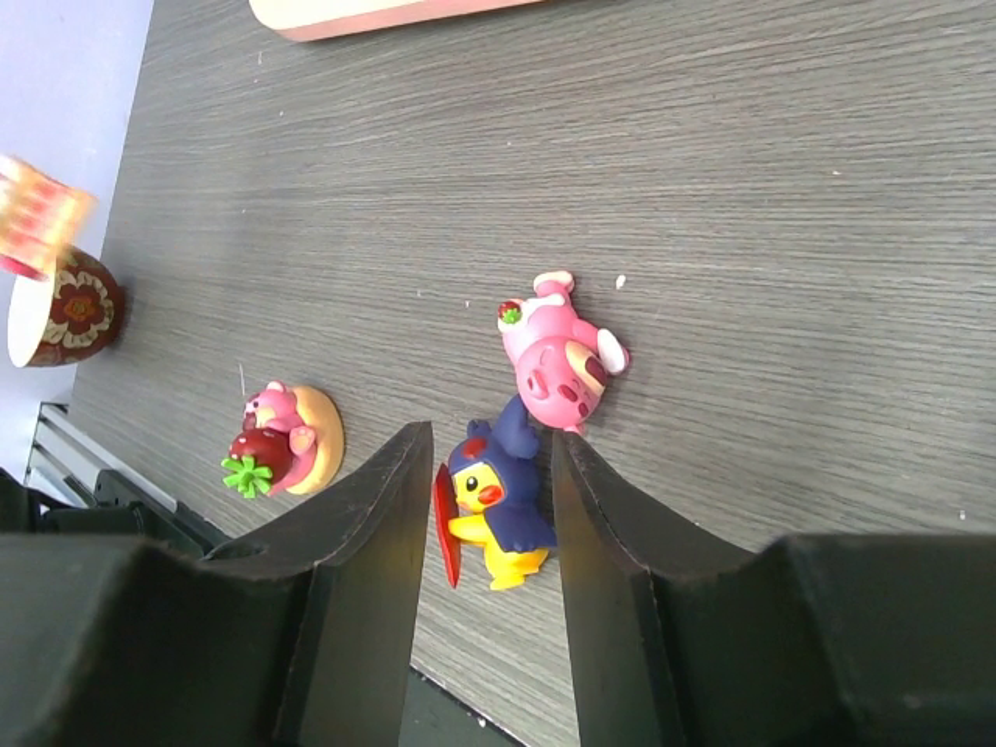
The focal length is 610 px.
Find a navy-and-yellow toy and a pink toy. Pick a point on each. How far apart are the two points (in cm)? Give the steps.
Navy-and-yellow toy: pixel (489, 478), depth ≈ 22.9 cm
Pink toy: pixel (565, 358), depth ≈ 21.9 cm
Gap across the image ≈ 5.3 cm
Depth gap = 22.9 − 21.9 = 1.0 cm
Distance = √(gap across the image² + depth gap²) = √(5.3² + 1.0²) = 5.4 cm
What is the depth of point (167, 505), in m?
0.453
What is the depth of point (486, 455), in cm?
23.2
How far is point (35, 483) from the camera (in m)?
0.632
